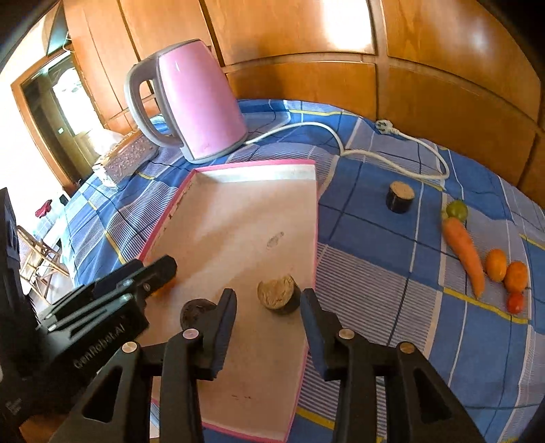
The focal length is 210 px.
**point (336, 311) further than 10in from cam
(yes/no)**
no

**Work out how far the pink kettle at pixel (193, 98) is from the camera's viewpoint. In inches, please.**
It's about 11.0in away.

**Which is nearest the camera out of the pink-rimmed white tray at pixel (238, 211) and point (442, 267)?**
It looks like point (442, 267) is nearer.

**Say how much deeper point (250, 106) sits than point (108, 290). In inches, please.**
Depth difference is 12.2in.

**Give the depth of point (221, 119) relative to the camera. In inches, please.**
Somewhere near 12.7in.

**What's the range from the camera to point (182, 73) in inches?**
9.5in from the camera.

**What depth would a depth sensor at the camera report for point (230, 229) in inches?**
Close to 9.7in.

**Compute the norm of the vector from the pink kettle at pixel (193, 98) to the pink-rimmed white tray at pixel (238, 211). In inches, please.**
My estimate is 8.5in.

